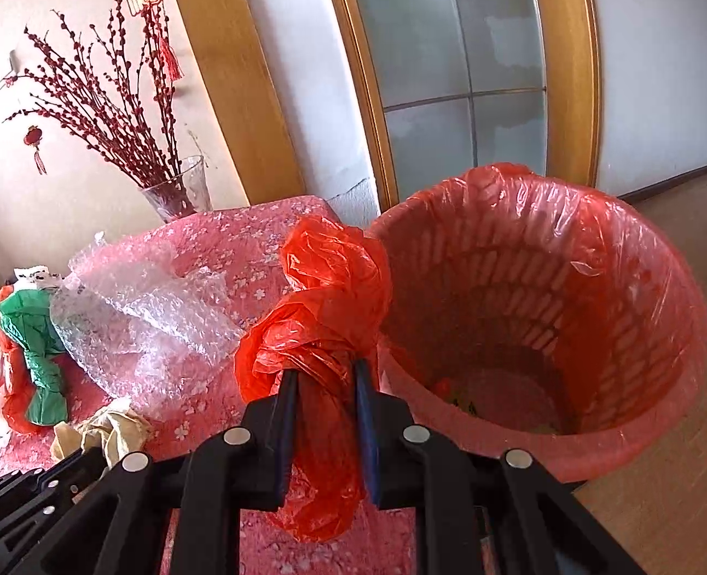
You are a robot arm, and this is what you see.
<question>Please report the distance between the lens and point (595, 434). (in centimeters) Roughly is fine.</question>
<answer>~12 cm</answer>
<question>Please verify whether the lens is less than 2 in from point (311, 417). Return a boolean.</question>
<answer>false</answer>
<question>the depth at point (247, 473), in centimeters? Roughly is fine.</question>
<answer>~7 cm</answer>
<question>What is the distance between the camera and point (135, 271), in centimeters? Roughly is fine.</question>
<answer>~26 cm</answer>
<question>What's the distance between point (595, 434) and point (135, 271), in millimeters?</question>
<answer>~354 mm</answer>
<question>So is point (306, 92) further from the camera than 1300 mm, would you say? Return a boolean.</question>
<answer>false</answer>
